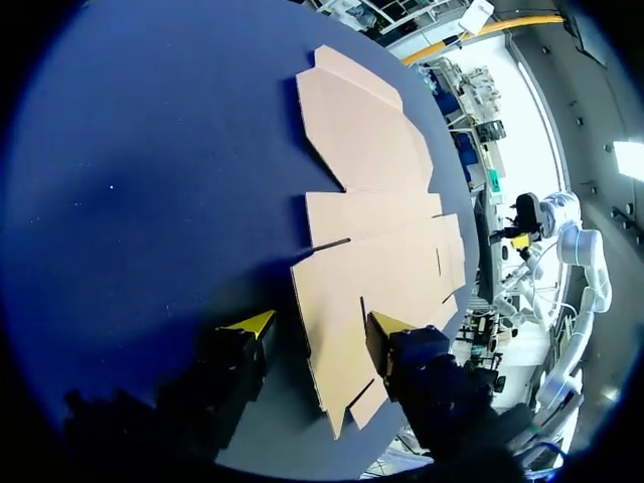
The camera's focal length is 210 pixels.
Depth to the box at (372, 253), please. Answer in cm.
18.1 cm.
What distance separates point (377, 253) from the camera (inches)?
7.3 in.
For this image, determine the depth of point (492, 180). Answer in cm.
309.3 cm.
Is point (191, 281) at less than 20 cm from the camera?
Yes.
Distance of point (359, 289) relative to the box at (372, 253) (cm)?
3.5 cm.
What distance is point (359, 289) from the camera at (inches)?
6.5 in.
